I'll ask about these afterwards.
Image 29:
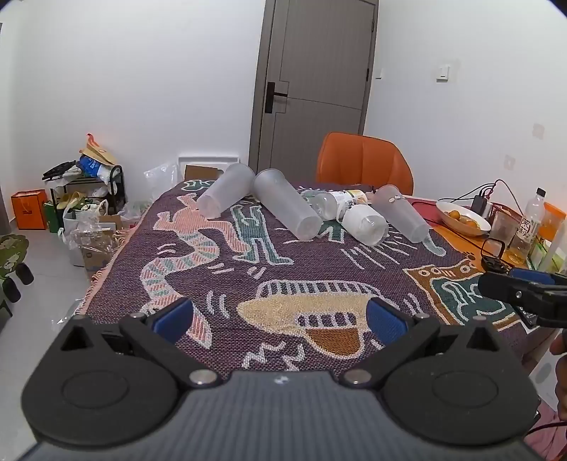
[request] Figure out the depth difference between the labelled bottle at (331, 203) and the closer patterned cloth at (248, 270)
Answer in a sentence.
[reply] The additional distance from the camera to the labelled bottle at (331, 203), beyond the patterned cloth at (248, 270), is 155 millimetres.
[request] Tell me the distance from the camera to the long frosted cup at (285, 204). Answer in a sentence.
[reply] By my estimate, the long frosted cup at (285, 204) is 511 millimetres from the camera.
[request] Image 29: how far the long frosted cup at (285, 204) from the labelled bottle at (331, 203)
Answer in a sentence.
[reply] A string stretched from the long frosted cup at (285, 204) to the labelled bottle at (331, 203) would measure 105 millimetres.
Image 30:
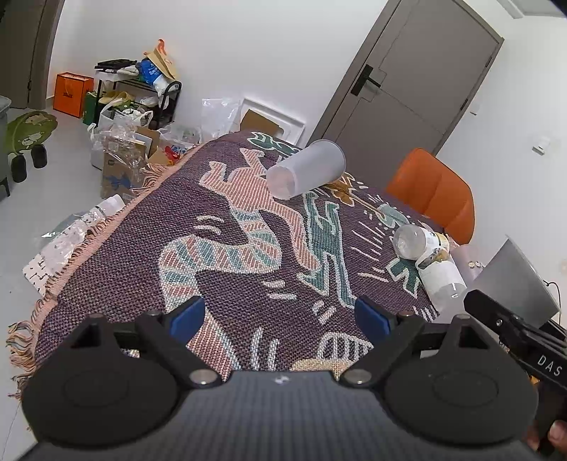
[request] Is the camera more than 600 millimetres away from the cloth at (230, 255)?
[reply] no
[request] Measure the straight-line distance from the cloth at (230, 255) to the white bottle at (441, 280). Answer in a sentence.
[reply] The white bottle at (441, 280) lies at a distance from the cloth at (230, 255) of about 316 millimetres.
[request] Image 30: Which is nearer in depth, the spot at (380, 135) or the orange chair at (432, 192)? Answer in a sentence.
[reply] When the spot at (380, 135) and the orange chair at (432, 192) are compared by distance to the camera, the closer is the orange chair at (432, 192).
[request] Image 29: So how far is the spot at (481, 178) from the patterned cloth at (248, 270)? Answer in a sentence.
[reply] As the crow flies, the spot at (481, 178) to the patterned cloth at (248, 270) is 1122 millimetres.
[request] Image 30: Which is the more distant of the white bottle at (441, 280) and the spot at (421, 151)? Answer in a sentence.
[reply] Between the spot at (421, 151) and the white bottle at (441, 280), the one that lies farther from the camera is the spot at (421, 151).
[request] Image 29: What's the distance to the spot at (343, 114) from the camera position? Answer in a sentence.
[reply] Measured from the camera, the spot at (343, 114) is 1862 millimetres away.
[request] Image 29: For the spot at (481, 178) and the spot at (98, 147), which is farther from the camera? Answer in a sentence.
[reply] Between the spot at (481, 178) and the spot at (98, 147), the one lying at greater depth is the spot at (98, 147).
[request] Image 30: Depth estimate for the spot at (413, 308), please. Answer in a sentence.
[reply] Seen from the camera, the spot at (413, 308) lies at a depth of 347 millimetres.
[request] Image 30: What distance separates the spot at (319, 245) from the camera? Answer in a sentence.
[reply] Looking through the camera, the spot at (319, 245) is about 354 millimetres away.
